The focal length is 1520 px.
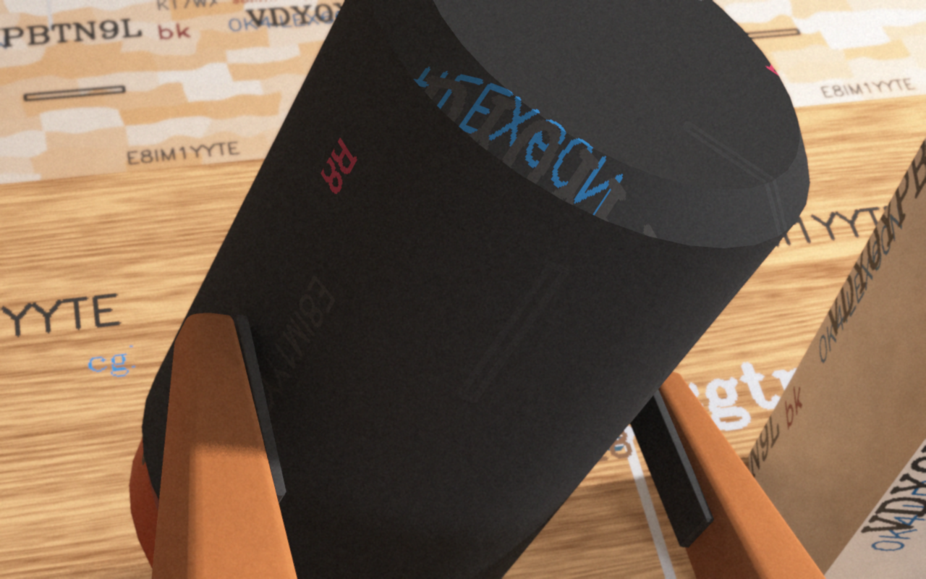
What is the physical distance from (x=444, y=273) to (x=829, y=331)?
0.218 m

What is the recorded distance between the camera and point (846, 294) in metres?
0.402

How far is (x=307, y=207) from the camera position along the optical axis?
0.773 ft

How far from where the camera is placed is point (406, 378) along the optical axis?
23.5cm

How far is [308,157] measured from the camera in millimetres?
236

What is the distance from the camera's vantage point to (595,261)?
0.216m

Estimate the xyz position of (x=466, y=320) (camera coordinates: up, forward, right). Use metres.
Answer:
(-0.005, 0.226, 0.000)

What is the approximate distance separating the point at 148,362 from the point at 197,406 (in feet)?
0.844

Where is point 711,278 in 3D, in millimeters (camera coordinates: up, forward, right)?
(2, 226, 37)

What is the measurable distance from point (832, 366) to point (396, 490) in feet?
0.635

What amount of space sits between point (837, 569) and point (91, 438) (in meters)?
0.222

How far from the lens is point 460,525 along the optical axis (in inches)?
10.14

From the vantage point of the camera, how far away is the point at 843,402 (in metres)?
0.397

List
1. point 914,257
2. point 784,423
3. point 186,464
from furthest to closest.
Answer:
point 784,423, point 914,257, point 186,464

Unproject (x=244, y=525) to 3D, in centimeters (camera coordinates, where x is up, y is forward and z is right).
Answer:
(-3.3, 21.4, -3.1)

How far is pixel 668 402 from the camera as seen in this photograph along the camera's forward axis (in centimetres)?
28.4

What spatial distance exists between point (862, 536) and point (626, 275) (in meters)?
0.191

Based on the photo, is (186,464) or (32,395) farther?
(32,395)

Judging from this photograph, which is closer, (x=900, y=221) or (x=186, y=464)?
(x=186, y=464)

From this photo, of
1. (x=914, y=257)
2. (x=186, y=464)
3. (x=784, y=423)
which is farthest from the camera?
(x=784, y=423)

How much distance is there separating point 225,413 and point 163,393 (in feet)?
0.181

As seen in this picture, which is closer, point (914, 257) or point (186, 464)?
point (186, 464)

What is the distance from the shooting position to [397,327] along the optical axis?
0.230m
